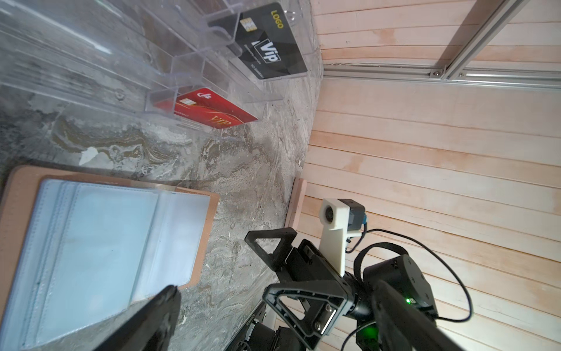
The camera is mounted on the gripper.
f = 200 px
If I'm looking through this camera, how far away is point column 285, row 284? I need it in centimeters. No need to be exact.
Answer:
Point column 285, row 284 sits about 19 centimeters away.
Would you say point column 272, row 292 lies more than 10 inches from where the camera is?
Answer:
no
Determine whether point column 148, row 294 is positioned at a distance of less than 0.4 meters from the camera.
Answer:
yes
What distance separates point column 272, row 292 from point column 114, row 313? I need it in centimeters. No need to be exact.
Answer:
Just about 13 centimeters.
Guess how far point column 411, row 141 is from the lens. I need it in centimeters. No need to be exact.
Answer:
66 centimeters, roughly.
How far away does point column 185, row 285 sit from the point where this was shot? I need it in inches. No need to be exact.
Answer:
Its depth is about 9 inches.
